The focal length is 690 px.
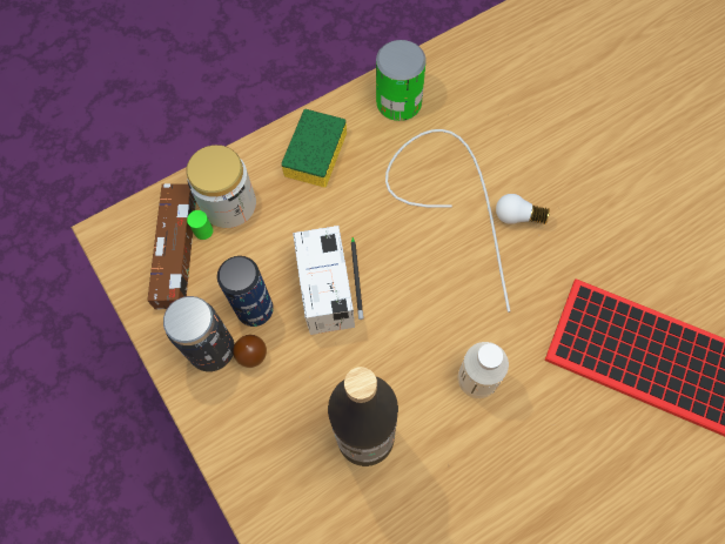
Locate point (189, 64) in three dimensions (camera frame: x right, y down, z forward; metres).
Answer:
(-0.518, -0.624, 2.084)

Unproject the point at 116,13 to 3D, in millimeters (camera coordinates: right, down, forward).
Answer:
(-763, -803, 2164)

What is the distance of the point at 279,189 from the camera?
3.484 ft

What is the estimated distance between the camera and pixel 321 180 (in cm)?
104.1

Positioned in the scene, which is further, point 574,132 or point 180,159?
point 180,159

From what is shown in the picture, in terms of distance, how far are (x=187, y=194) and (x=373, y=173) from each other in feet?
0.921

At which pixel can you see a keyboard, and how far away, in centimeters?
(690, 373), 92.1 centimeters

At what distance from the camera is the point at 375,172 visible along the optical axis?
1071 mm

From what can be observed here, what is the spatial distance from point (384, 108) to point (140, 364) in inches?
39.21

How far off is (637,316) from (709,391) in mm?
134

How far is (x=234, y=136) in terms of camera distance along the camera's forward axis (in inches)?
77.98

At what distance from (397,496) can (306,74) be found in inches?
58.38

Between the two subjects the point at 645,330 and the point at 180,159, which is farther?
the point at 180,159

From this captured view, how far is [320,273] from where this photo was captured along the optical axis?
926 millimetres

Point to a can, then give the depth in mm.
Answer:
[246,290], 857 mm

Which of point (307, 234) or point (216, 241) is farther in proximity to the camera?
point (216, 241)

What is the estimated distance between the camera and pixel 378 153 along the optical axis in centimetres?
108.4

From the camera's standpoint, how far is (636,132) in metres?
1.090

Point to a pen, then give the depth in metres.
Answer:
[356, 280], 0.994 metres

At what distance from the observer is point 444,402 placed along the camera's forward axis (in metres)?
0.930
